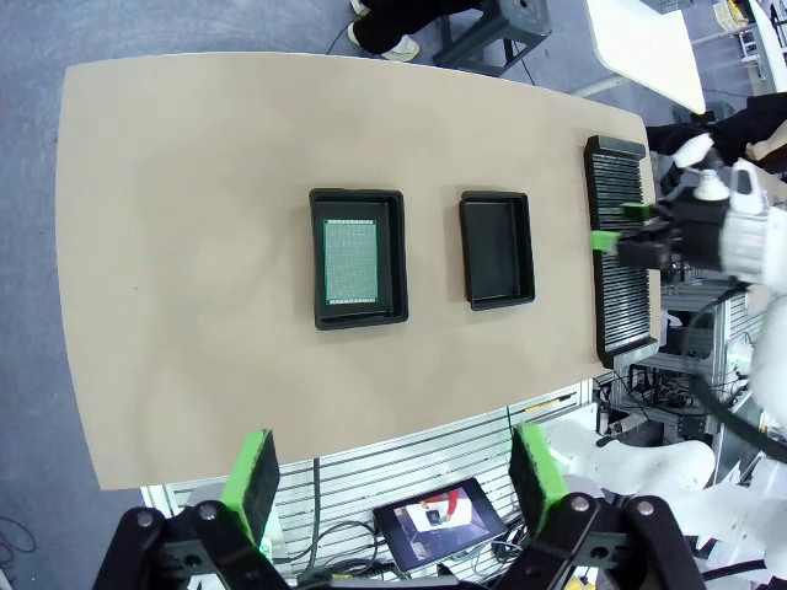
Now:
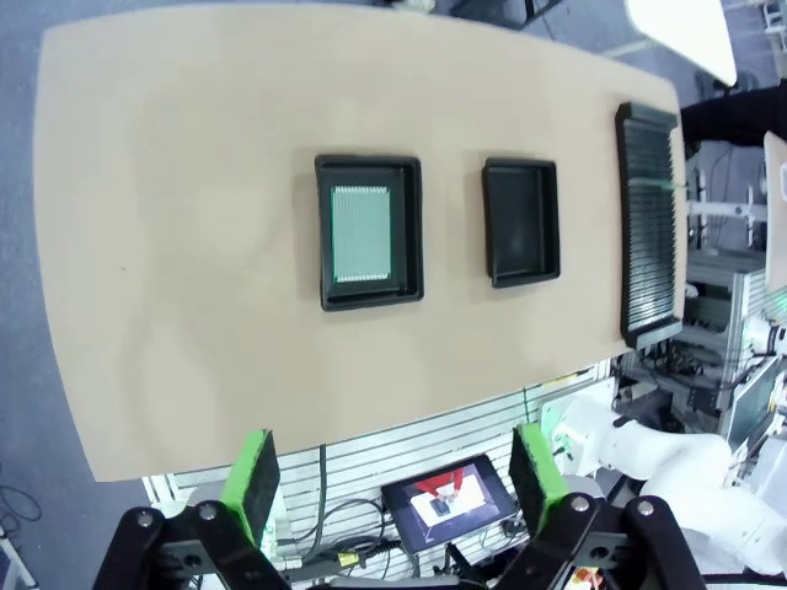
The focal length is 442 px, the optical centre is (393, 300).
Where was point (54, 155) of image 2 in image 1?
[74, 182]
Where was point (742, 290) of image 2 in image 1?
[723, 316]
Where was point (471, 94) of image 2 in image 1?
[448, 134]
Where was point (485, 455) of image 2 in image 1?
[474, 478]
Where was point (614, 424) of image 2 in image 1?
[597, 444]
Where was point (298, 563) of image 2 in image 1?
[293, 582]
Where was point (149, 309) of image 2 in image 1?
[157, 325]
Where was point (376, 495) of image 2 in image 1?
[369, 518]
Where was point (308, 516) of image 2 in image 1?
[302, 538]
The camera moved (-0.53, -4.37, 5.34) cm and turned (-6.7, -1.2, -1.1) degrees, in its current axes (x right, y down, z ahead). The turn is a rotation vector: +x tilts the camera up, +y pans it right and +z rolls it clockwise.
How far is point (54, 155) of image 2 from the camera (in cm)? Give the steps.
In image 1: (74, 182)
Lens distortion: too large to triangulate
Depth by eye ≈ 39.1 cm
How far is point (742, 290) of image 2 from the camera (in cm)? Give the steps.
In image 1: (723, 316)
Lens distortion: too large to triangulate
Depth by eye ≈ 137.6 cm
